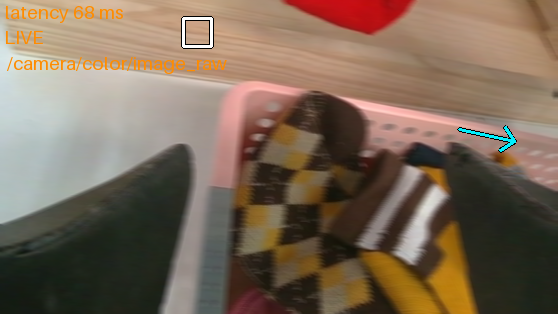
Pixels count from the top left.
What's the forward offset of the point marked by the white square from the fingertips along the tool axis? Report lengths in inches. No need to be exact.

5 inches

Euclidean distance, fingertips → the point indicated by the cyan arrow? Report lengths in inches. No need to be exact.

8 inches

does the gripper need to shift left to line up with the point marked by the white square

yes

